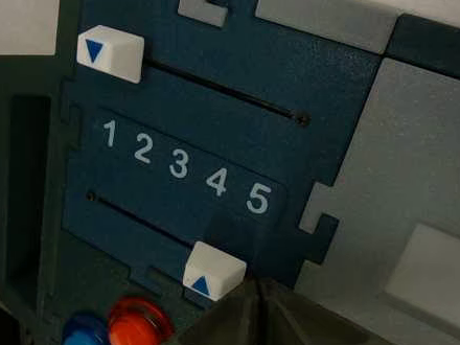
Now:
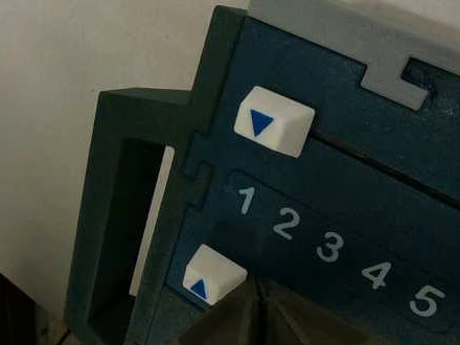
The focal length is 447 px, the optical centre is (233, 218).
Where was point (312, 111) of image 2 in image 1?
[141, 39]
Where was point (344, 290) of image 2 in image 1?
[197, 201]
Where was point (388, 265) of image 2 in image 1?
[224, 170]
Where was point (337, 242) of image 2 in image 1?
[183, 157]
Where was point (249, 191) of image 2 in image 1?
[111, 124]
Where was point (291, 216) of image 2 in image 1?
[145, 141]
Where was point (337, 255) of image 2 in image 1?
[185, 170]
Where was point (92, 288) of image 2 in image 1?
[5, 246]
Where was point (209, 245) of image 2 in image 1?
[90, 182]
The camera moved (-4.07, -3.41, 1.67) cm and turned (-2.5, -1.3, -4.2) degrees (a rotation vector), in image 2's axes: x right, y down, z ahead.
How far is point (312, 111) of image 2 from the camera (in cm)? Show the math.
Same point in image 1: (141, 39)
Lens distortion: small
Corrected for the turn = (141, 39) rotated by (2.5, 1.3, 4.2) degrees = (164, 11)
Disparity in x = 164 - 312 = -148 px
Pixels from centre = 164 - 233 = -69 px
Depth = (focal length * move right - pixels from centre * move ahead) / disparity = (447 * (-4.07) - (-69) * 1.67) / (-148) = (-1819.29 - (-115.23)) / (-148) = -1704.06 / (-148) = 11.5 cm
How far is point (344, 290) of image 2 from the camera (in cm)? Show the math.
Same point in image 1: (197, 201)
Lens distortion: small
Corrected for the turn = (197, 201) rotated by (2.5, 1.3, 4.2) degrees = (209, 179)
Disparity in x = 209 - 344 = -135 px
Pixels from centre = 209 - 233 = -24 px
Depth = (focal length * move right - pixels from centre * move ahead) / disparity = (447 * (-4.07) - (-24) * 1.67) / (-135) = (-1819.29 - (-40.08)) / (-135) = -1779.21 / (-135) = 13.2 cm
